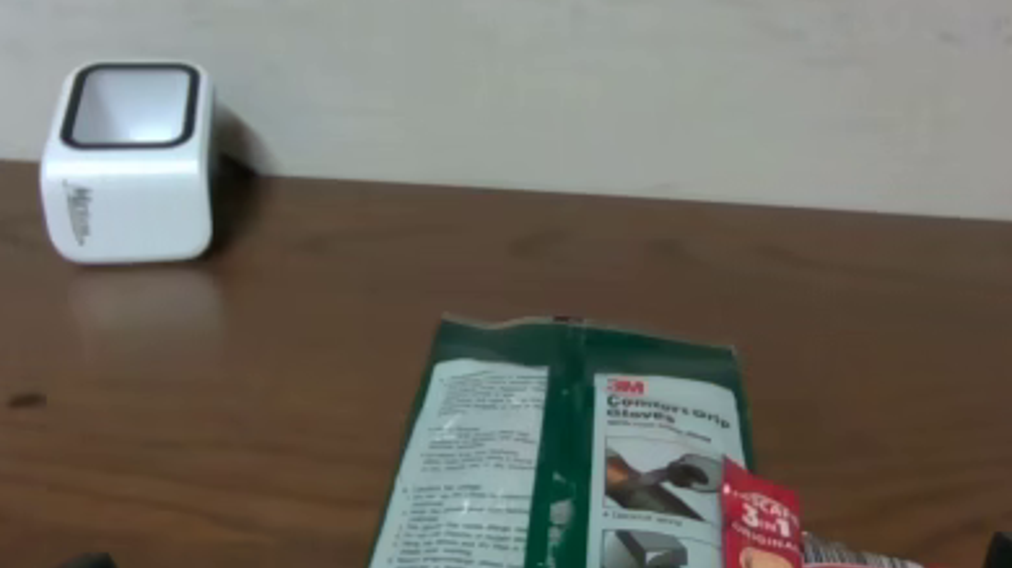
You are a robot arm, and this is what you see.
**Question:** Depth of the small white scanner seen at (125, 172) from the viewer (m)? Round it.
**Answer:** The camera is 0.46 meters from the small white scanner seen at (125, 172).

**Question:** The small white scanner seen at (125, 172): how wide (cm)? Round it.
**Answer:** That'd be about 9 centimeters.

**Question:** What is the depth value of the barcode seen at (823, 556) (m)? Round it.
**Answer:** Estimated at 0.28 meters.

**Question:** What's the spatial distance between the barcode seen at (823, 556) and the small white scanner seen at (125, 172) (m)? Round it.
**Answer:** Estimated: 0.40 meters.

